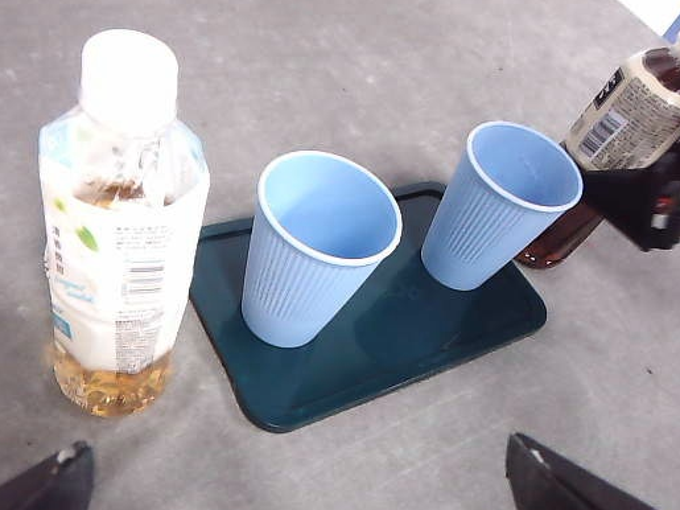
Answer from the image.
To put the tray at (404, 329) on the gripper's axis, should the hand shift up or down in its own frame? For pointing at the tray at (404, 329), the required vertical shift in the gripper frame is down.
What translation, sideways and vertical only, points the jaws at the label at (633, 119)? Needs 0.218 m right and 0.051 m up to point at the label at (633, 119).
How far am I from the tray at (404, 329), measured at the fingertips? Approximately 0.309 m.
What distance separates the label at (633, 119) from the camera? 0.399 m.
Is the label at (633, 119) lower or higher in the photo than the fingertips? In the photo, the label at (633, 119) appears higher than the fingertips.
